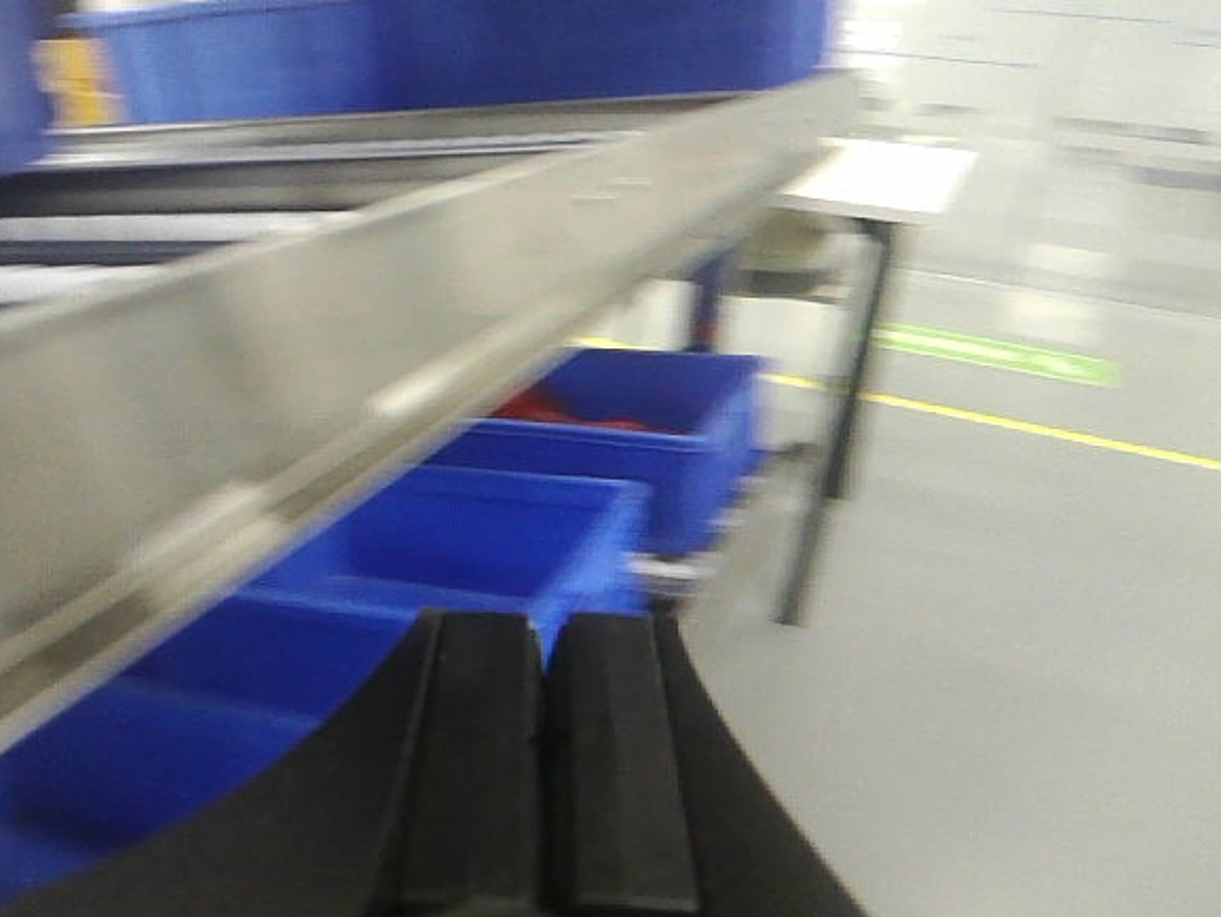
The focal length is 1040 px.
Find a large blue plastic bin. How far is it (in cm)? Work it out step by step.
Location: (212, 58)
Edge pixels: (112, 64), (376, 52)
Apparent size = sqrt((376 - 112)^2 + (64 - 52)^2) = 264 px
Physical size ≈ 28.3 cm
Distance from the camera = focal length * physical size / apparent size = 1040 * 28.3 / 264 = 111.5 cm
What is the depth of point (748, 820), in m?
0.086
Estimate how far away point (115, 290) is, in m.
0.275
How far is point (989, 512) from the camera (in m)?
2.270
